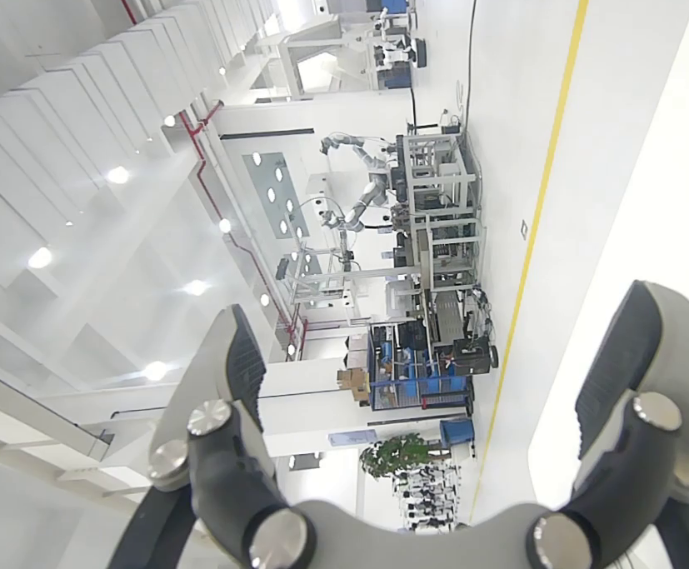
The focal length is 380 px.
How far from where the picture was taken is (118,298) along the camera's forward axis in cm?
513.7

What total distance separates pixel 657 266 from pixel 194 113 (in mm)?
6546

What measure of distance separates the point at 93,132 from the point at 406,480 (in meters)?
6.345

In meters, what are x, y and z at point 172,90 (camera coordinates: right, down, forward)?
(-1.766, -2.097, 4.481)

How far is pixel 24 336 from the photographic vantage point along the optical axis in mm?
4228

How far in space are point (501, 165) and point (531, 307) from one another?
129.3cm

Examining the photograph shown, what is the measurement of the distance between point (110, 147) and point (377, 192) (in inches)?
98.65

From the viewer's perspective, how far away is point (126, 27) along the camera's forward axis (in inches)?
182.67

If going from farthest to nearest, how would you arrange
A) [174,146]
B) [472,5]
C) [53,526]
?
[174,146] > [53,526] > [472,5]

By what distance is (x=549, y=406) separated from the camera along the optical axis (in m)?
0.610

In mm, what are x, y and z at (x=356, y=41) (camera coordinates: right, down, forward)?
(224, -3527, 5407)

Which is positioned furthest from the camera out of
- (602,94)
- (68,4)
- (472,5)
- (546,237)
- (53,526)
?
(53,526)

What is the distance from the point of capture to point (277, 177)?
6.625 metres

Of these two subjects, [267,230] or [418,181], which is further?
[267,230]

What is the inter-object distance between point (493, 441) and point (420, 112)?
4880mm

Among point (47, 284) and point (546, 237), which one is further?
point (47, 284)

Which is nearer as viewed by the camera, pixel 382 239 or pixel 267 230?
pixel 382 239

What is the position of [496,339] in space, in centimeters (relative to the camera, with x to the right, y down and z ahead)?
(166.1, 59.4, 375.8)

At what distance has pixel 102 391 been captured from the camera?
200.96 inches

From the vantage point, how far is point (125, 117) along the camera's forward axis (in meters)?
4.066

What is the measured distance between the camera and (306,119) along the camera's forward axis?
5.948m

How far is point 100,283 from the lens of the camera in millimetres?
4507

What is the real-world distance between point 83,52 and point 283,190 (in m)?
3.117
